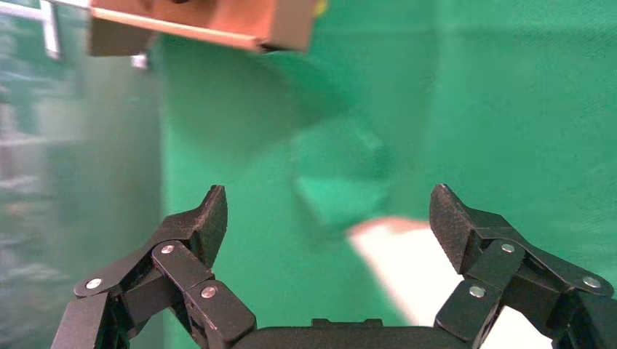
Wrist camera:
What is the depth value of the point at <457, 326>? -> 7.2 cm
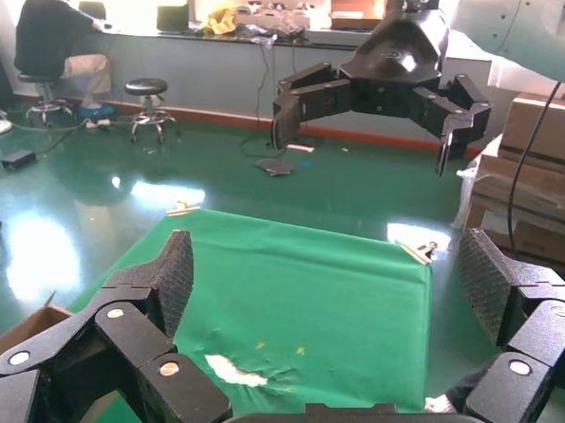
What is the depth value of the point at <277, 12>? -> 320.5 cm
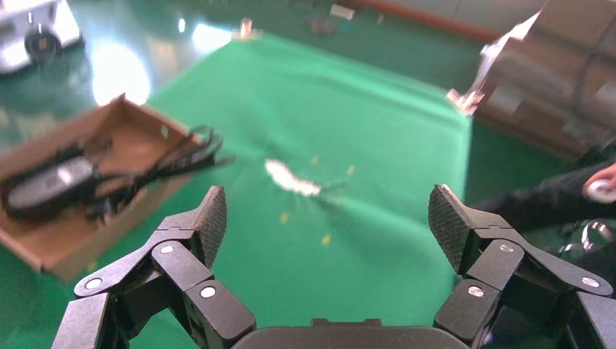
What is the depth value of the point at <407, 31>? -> 274.5 cm
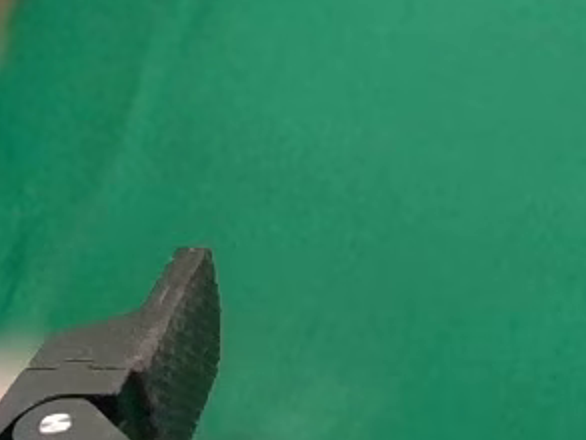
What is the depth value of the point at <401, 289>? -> 30.2 cm
